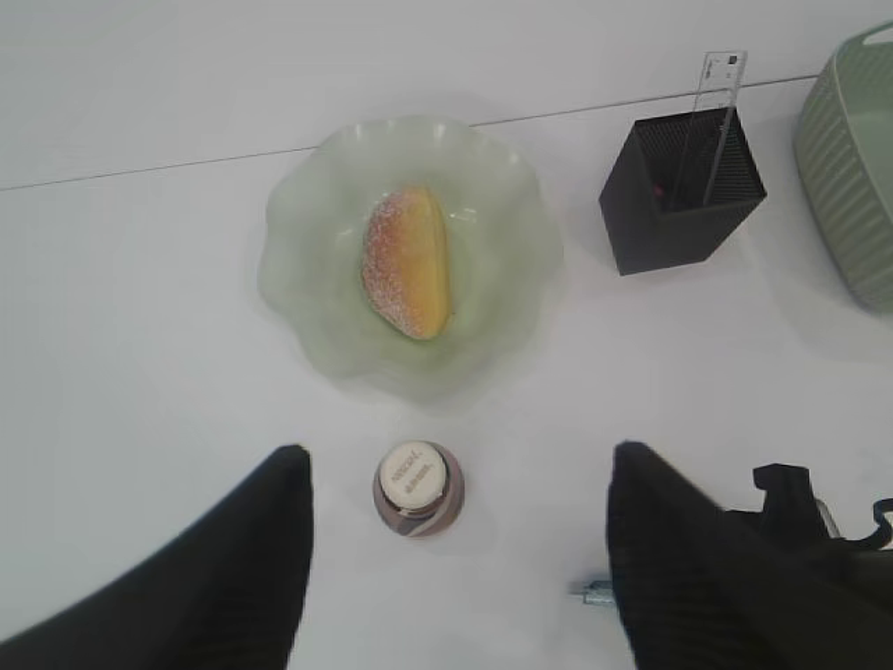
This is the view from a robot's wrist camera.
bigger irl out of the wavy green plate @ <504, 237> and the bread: the wavy green plate
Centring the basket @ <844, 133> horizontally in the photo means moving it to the left.
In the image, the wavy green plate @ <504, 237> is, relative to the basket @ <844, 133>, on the left.
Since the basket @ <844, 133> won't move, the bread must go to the right in the image to meet it.
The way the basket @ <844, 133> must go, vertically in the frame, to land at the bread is down.
